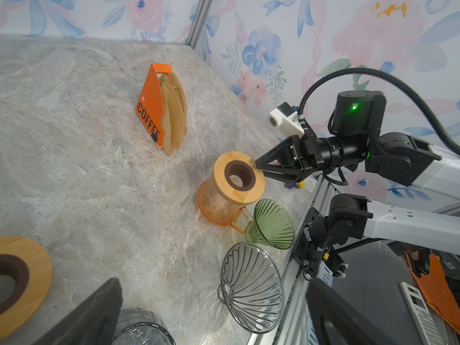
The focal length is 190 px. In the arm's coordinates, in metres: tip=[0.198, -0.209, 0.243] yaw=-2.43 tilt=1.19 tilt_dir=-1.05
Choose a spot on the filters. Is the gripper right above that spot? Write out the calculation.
Filters: pixel (174, 110)
Spot straight below the gripper: (137, 324)
Gap right in the picture ~ -0.020 m (measured parallel to the ground, though from here the point appears right of the landing spot)
Gap up in the picture ~ 0.329 m
Picture right, in the arm's axes = (cos(yaw), sin(yaw)) = (cos(-2.43), sin(-2.43)) = (-0.757, -0.653)
Picture up, in the arm's axes = (-sin(yaw), cos(yaw)) = (0.653, -0.757)
Move = gap right * picture right + gap up * picture up = -0.020 * (-0.757, -0.653) + 0.329 * (0.653, -0.757) = (0.230, -0.236) m
Target = tip + move = (0.198, -0.209) + (0.230, -0.236) = (0.428, -0.445) m
Distance to move = sqrt(0.230**2 + (-0.236)**2) = 0.330 m
Lined up (within 0.02 m)? 0.330 >= 0.02, so no
